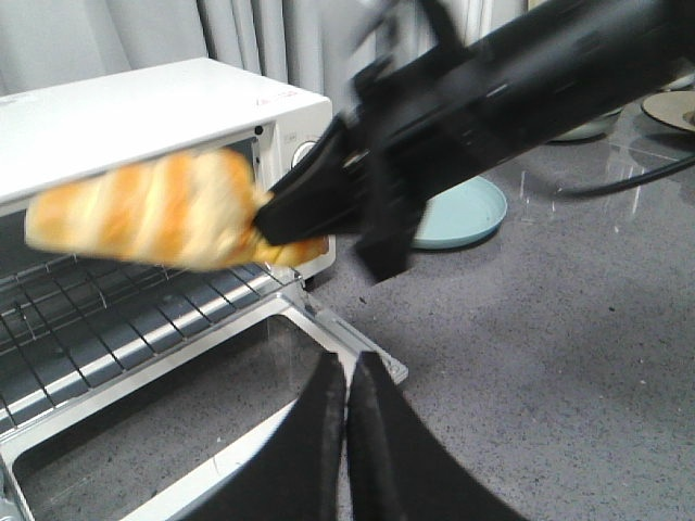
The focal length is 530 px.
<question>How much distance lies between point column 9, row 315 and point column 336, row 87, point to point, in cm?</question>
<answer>The distance is about 57.1 cm.</answer>
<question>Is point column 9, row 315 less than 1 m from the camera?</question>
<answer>yes</answer>
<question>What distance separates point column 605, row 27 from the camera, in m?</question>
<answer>0.200 m, roughly.</answer>
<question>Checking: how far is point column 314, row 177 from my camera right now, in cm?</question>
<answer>Roughly 25.7 cm.</answer>
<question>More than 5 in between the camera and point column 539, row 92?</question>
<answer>yes</answer>
